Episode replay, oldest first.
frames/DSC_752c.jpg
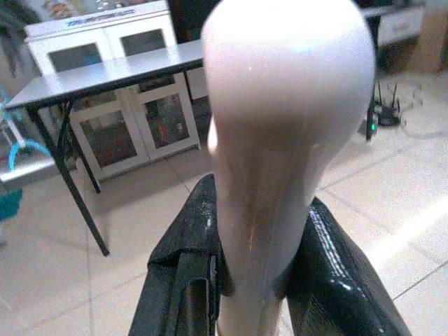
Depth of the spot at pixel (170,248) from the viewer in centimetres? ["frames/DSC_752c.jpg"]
6.3

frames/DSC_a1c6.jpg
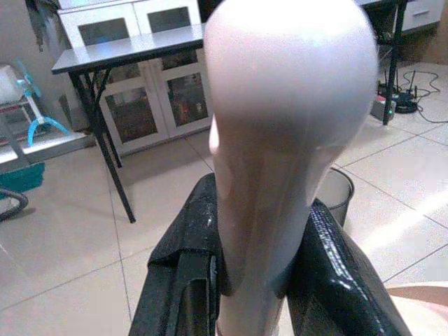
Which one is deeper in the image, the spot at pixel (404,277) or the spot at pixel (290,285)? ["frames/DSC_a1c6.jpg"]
spot at pixel (404,277)

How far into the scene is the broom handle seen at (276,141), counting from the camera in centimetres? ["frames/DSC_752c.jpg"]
4.8

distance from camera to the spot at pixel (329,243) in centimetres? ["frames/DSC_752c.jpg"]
6.2

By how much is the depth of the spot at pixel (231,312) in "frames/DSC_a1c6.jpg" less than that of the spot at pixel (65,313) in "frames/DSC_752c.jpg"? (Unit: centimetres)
83.3

